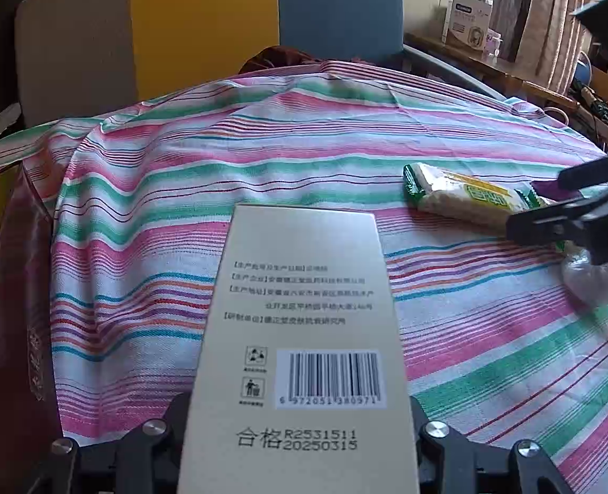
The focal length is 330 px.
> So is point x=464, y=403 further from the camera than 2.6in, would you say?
yes
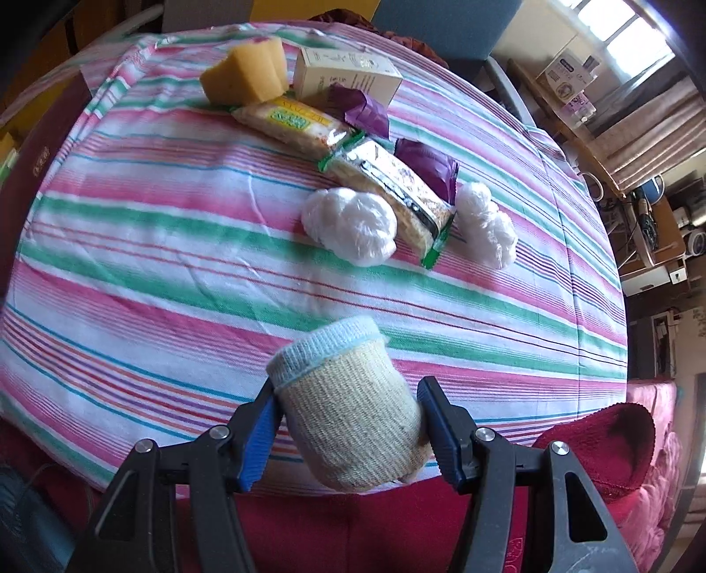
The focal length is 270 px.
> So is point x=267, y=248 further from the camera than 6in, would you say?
yes
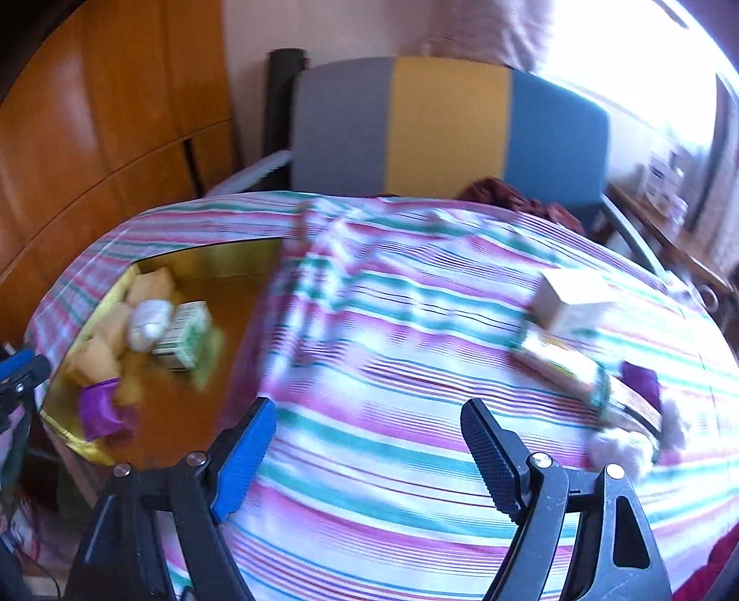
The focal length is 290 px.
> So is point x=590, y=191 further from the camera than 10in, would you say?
yes
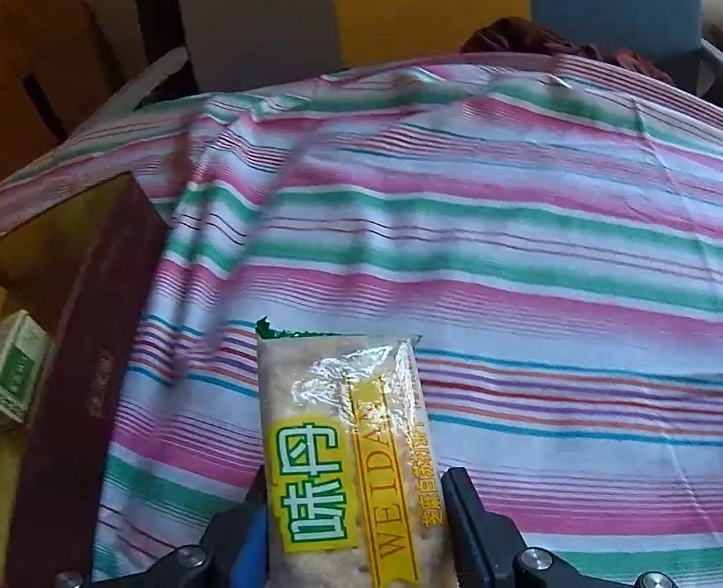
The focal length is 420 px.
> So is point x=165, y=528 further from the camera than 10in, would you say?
no
